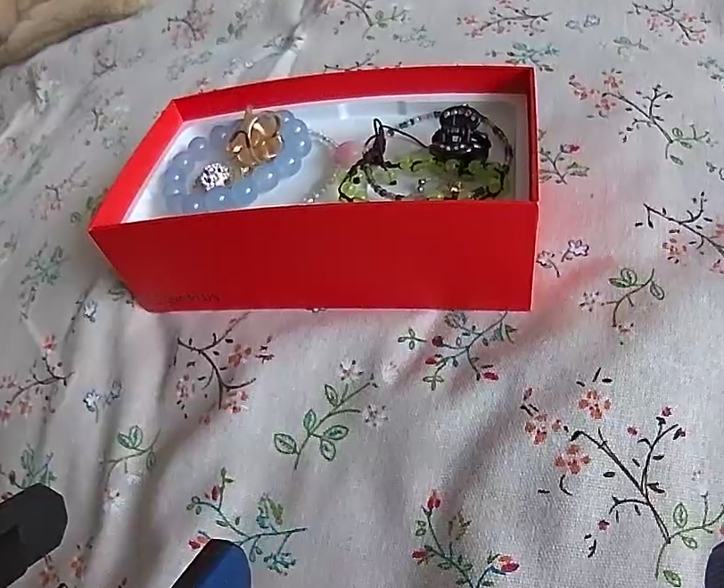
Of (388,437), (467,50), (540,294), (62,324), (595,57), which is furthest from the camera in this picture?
(467,50)

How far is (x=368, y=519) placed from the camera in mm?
175

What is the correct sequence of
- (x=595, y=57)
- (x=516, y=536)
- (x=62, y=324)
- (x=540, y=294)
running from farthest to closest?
(x=595, y=57), (x=62, y=324), (x=540, y=294), (x=516, y=536)

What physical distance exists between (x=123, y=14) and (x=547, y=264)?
50.0 cm

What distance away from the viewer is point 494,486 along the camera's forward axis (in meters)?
0.168

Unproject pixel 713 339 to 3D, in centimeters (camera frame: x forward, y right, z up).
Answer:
(17.4, 13.0, -1.3)

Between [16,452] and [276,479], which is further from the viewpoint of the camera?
[16,452]

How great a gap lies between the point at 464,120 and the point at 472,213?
5.5 centimetres

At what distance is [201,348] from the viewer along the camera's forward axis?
0.230 meters

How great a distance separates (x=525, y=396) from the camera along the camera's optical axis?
0.181 meters

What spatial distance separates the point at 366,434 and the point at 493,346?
0.057 meters

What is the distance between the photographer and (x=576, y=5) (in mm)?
327

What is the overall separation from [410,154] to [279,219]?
0.216 ft

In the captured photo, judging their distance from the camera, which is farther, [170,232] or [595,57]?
[595,57]

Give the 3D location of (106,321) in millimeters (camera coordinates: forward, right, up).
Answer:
(252, -128, -9)

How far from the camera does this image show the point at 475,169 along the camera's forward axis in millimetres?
209

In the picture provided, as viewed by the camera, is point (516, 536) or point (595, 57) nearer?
point (516, 536)

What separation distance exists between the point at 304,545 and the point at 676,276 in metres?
0.176

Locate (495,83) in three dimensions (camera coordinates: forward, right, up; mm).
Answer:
(229, 55, 96)

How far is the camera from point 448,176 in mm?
212

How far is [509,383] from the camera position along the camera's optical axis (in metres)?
0.186

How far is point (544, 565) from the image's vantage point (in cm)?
14.7

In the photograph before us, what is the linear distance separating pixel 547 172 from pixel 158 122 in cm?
19.5
